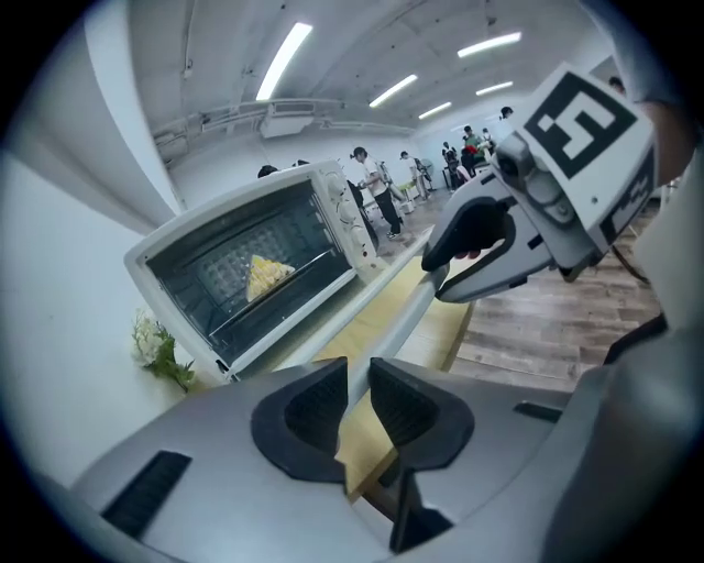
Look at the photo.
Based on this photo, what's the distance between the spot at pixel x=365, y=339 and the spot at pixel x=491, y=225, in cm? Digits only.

20.9

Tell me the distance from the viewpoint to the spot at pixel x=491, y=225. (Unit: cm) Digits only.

13.2

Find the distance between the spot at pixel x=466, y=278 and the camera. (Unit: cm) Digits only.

12.2

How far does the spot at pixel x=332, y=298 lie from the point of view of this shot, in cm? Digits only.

36.5

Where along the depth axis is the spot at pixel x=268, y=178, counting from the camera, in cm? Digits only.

23.5

